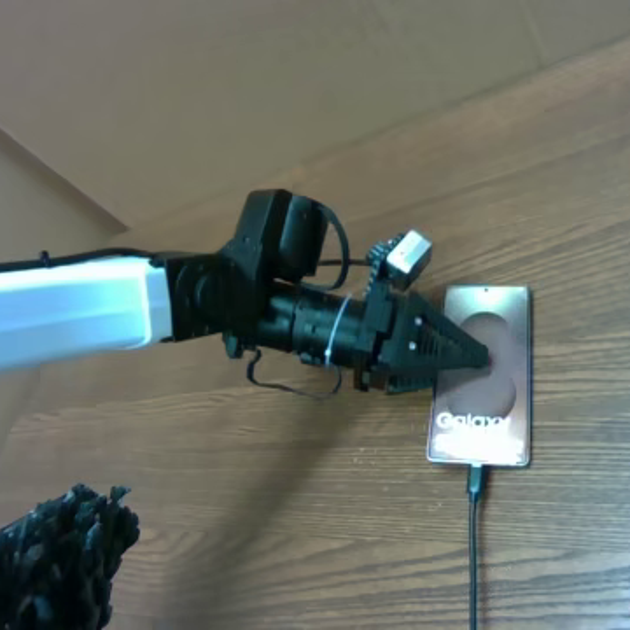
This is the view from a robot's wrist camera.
The phone at <480, 429>, left or right of the fingertips, and how much, in cm? No need to be exact. Answer in a sentence.
Answer: The lateral shift required before the jaws line up with the phone at <480, 429> is 6 cm right.
Depth of the phone at <480, 429> from the viewer, in cm? No need to be exact. Answer in a sentence.
Answer: The phone at <480, 429> lies at roughly 46 cm from the camera.
